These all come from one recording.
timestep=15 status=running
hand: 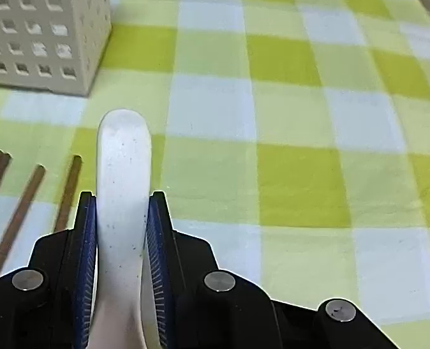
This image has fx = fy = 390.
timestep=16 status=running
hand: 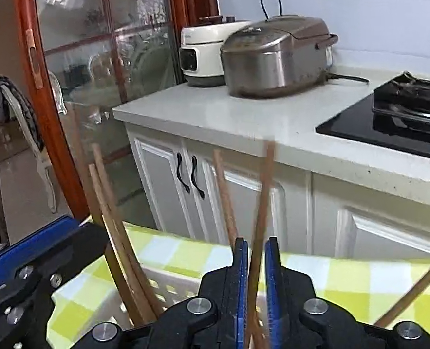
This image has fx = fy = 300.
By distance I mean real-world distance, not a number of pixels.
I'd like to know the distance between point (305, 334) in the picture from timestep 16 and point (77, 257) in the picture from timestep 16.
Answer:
~10.4 centimetres
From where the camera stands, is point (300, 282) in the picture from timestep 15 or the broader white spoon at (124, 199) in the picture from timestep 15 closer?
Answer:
the broader white spoon at (124, 199) in the picture from timestep 15
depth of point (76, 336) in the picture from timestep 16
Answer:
~32.6 centimetres
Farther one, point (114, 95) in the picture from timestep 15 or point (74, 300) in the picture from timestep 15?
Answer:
point (114, 95) in the picture from timestep 15
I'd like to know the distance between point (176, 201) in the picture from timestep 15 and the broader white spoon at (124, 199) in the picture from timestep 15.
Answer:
~10.2 centimetres
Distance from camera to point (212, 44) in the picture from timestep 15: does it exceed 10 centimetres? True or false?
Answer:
true
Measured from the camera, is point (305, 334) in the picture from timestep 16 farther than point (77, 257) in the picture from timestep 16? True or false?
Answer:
false
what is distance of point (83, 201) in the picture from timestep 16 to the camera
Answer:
~115.6 centimetres
